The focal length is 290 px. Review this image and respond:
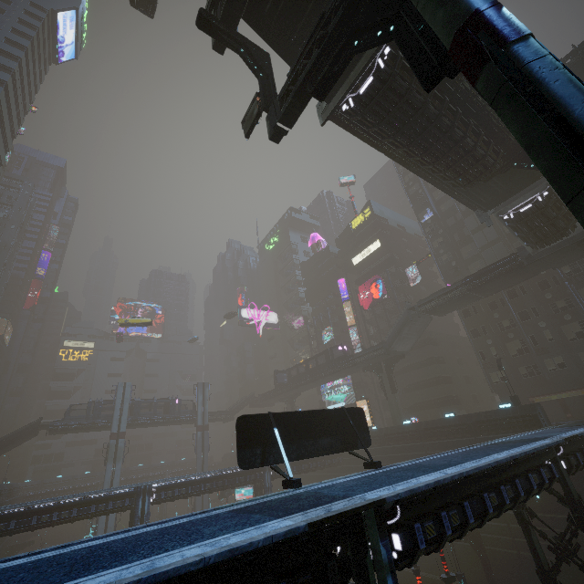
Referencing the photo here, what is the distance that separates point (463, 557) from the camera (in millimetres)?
28328

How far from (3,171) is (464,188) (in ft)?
306

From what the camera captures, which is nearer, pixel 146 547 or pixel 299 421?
pixel 146 547

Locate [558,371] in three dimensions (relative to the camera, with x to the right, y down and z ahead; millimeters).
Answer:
(29236, 8746, 31984)

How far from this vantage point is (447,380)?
45.2 m

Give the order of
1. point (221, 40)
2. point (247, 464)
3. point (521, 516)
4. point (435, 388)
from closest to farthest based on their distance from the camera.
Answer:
point (247, 464) < point (221, 40) < point (521, 516) < point (435, 388)

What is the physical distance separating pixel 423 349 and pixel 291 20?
44.4 meters

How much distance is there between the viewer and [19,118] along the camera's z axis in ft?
144

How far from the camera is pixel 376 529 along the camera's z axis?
7.45 m

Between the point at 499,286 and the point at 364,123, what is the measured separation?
88.7ft

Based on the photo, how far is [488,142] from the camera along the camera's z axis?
18172mm

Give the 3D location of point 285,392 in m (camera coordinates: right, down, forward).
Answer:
(-1.39, 20.48, 59.31)

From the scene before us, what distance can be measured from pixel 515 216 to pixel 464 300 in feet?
43.8

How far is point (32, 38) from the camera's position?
42969 mm

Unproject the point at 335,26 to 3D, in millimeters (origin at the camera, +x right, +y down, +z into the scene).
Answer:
(1360, -8319, 9164)

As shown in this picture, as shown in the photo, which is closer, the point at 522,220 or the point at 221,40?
the point at 221,40

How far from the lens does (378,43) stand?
7969 millimetres

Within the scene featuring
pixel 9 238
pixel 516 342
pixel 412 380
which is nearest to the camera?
pixel 516 342

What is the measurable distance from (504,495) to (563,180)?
1241 cm

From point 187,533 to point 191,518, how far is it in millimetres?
1884

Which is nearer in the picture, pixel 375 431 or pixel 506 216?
pixel 506 216

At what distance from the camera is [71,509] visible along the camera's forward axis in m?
25.7

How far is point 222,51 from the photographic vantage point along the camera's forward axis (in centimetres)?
1459
